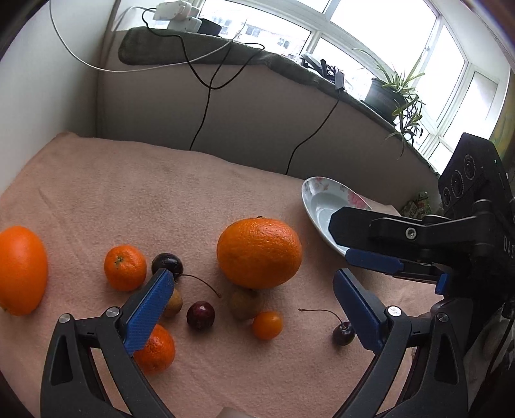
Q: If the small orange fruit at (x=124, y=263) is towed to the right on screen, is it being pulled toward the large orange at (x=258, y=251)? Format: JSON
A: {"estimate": "yes"}
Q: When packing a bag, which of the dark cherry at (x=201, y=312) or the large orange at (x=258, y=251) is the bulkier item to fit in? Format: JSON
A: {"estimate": "the large orange"}
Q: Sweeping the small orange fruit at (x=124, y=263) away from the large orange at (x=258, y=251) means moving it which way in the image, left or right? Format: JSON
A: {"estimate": "left"}
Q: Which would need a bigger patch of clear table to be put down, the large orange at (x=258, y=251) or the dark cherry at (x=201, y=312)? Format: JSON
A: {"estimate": "the large orange"}
